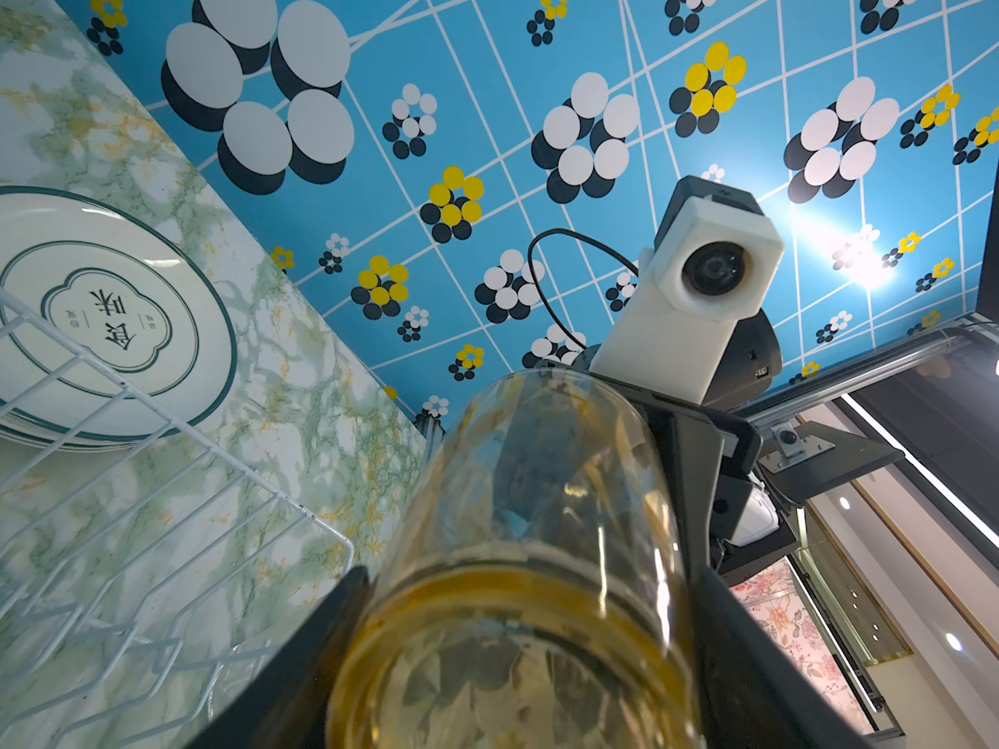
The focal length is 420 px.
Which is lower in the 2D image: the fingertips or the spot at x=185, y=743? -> The spot at x=185, y=743
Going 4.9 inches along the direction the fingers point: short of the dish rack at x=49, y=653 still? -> No
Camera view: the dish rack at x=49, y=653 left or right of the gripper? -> Left
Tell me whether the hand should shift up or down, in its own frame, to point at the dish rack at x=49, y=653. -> Down
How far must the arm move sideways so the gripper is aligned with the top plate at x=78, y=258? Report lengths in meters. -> Left by 0.319 meters
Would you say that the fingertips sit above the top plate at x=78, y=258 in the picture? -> No
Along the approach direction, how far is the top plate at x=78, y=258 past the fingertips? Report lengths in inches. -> 9.3 inches
